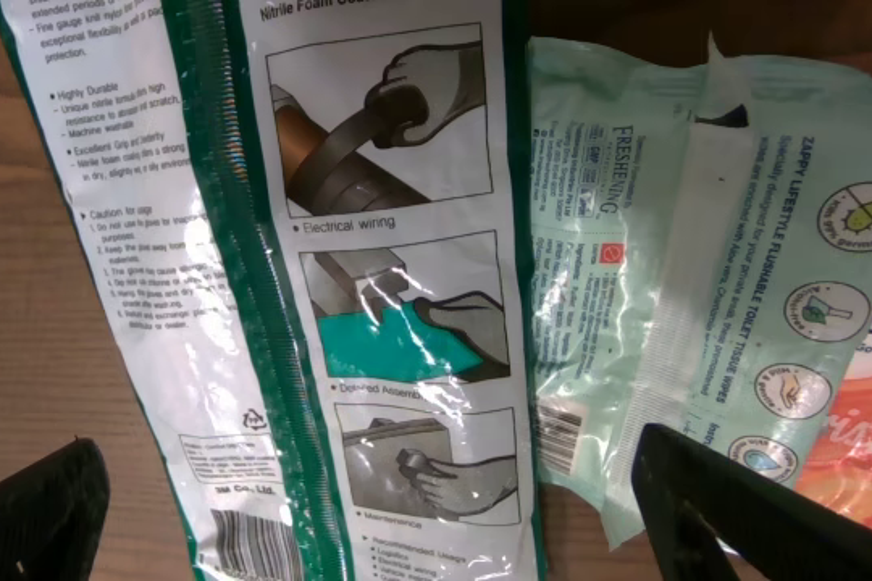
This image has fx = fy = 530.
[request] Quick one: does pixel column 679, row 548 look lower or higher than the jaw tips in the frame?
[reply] Lower.
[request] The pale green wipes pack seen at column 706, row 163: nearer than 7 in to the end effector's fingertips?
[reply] Yes.
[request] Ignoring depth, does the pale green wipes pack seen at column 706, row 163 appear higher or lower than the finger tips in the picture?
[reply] Higher.
